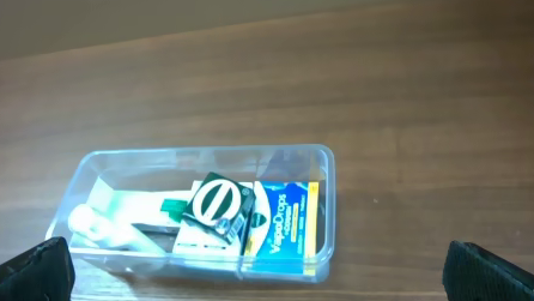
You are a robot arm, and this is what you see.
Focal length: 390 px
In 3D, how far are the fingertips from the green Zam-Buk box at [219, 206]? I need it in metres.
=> about 0.351 metres
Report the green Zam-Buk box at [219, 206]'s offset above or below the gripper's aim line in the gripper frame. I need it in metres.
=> 0.203 metres down
